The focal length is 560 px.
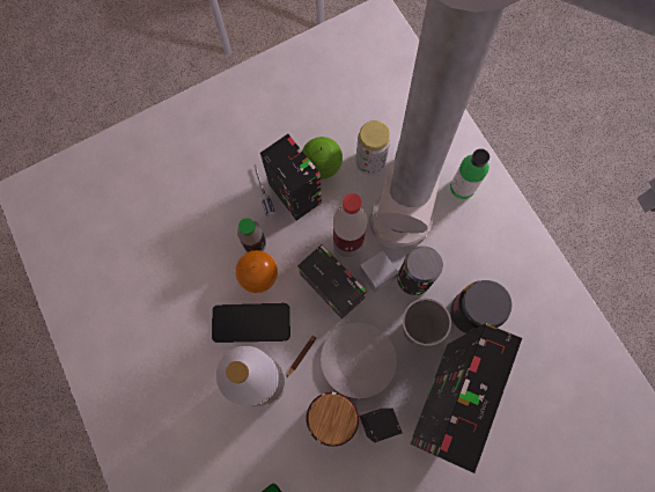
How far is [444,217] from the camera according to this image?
1.15 m

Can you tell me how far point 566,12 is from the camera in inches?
90.14

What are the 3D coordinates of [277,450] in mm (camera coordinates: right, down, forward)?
(-92, 378, 1023)

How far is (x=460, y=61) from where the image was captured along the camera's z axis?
57.4 cm

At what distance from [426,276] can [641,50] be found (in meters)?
1.78

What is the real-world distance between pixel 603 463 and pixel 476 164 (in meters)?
0.57

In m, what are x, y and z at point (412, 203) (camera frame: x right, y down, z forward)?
(0.139, -0.070, 0.947)

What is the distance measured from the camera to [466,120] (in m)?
1.20

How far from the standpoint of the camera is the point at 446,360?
3.316ft

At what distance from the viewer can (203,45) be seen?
2276 mm

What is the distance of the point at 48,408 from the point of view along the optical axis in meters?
1.88

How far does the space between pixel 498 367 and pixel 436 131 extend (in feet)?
1.10

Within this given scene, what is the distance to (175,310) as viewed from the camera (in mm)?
1097

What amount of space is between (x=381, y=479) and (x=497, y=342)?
37.8 centimetres
